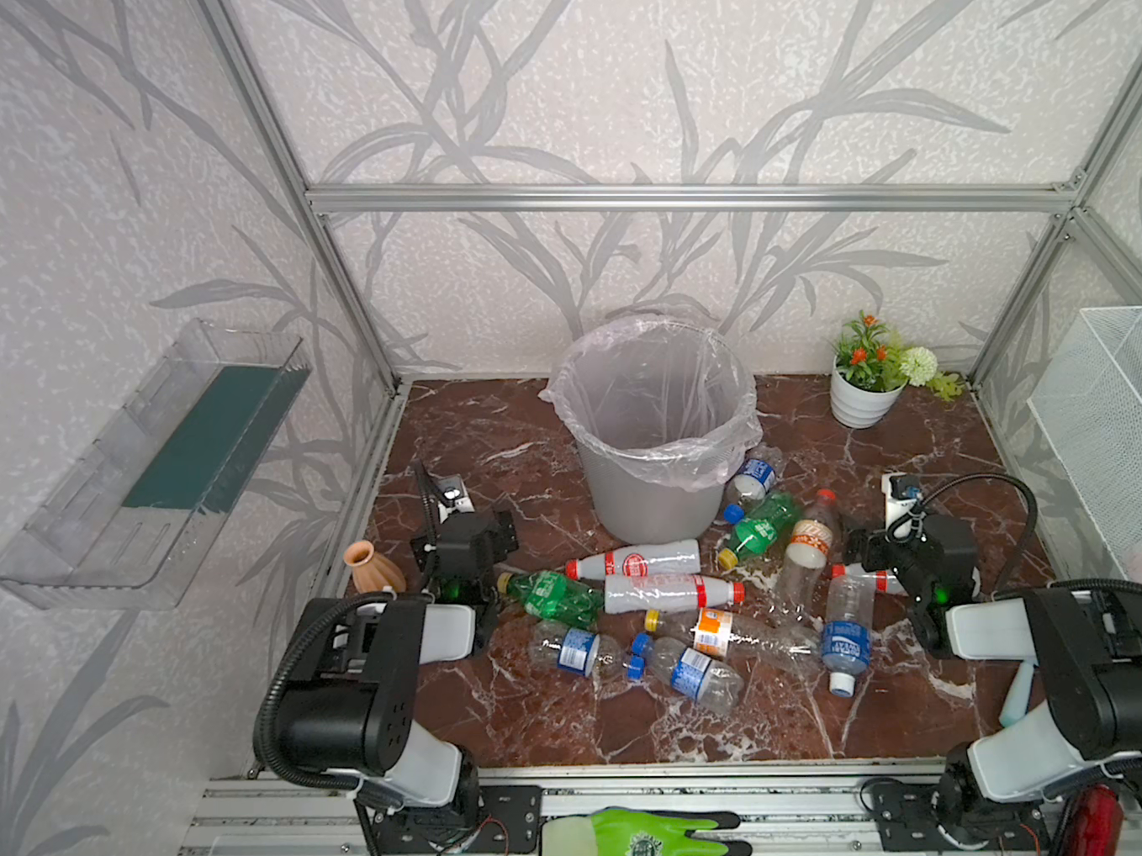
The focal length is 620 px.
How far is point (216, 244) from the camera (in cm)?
79.8
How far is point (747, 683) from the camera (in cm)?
85.5
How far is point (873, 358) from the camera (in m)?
1.05
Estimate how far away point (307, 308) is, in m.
1.00
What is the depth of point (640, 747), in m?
0.81
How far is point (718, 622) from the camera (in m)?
0.85
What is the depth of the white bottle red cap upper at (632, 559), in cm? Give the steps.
Real size ~ 20.6 cm
Endpoints: (565, 563), (700, 555)
Size in the image = sqrt((700 - 565)**2 + (563 - 555)**2) = 135 px
Distance from the camera = focal length * real size / size in the image = 620 * 20.6 / 135 = 94.6 cm
